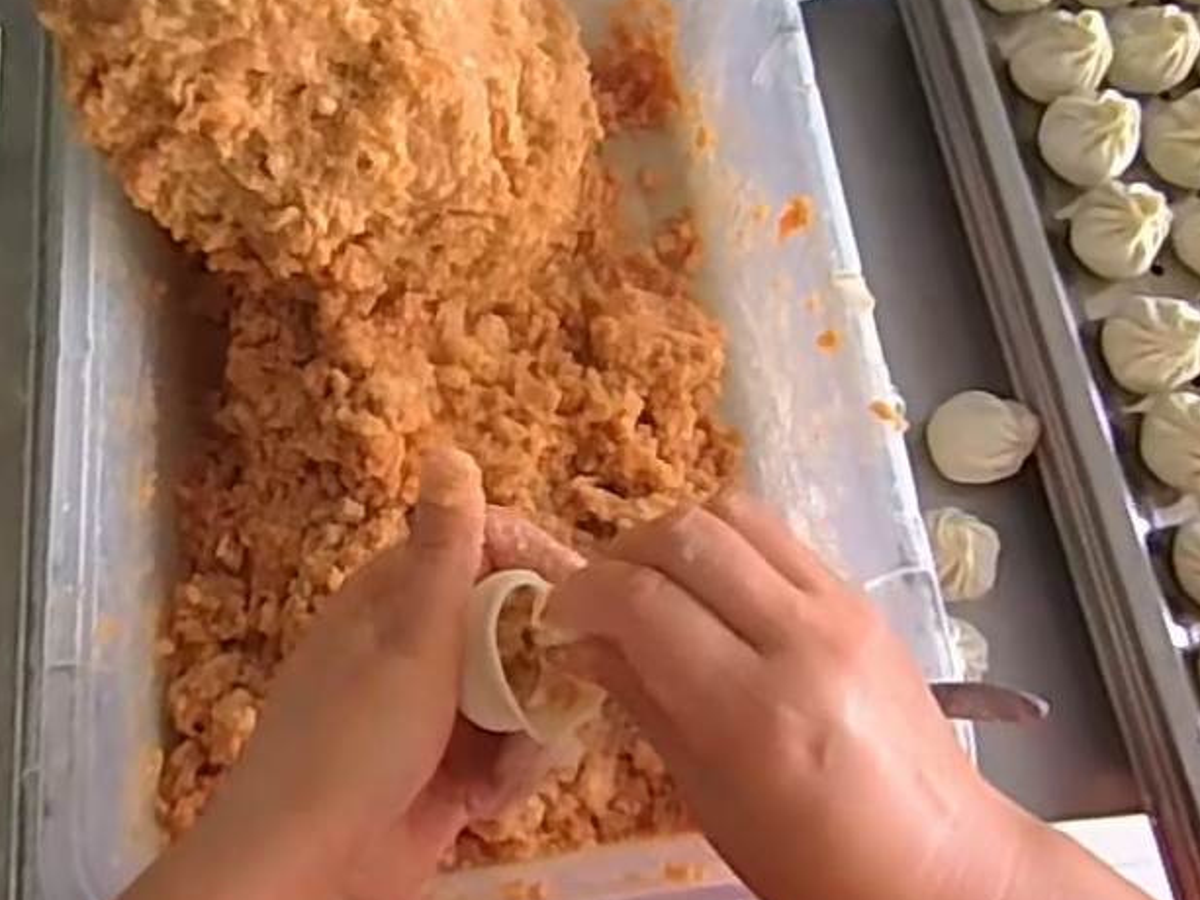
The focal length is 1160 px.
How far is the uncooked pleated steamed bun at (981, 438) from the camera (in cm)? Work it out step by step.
Opposite edges: (924, 435), (1039, 435)
Actual size ≈ 5.0 cm
Apparent size = 1039 - 924 = 115 px
Distance from the camera = focal length * actual size / apparent size = 1160 * 5.0 / 115 = 50.4 cm
